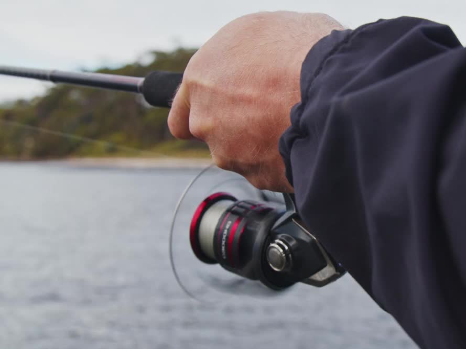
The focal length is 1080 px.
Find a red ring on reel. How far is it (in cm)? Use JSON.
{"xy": [198, 224], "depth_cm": 74.0}
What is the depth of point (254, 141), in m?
0.554
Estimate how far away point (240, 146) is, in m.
0.561
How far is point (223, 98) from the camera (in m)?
0.560
